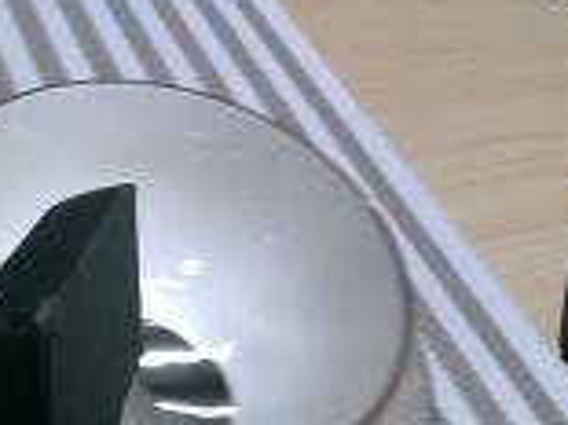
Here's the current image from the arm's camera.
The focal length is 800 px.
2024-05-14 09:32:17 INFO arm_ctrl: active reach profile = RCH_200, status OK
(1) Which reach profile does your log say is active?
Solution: RCH_200
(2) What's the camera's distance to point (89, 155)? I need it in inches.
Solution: The range from the camera to point (89, 155) is 8.1 inches.
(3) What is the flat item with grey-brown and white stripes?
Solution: A striped placemat or cloth
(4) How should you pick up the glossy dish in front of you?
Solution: Grip it gently by the rim and keep it level so it doesn't slip or chip.
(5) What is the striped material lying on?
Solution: A light wooden surface
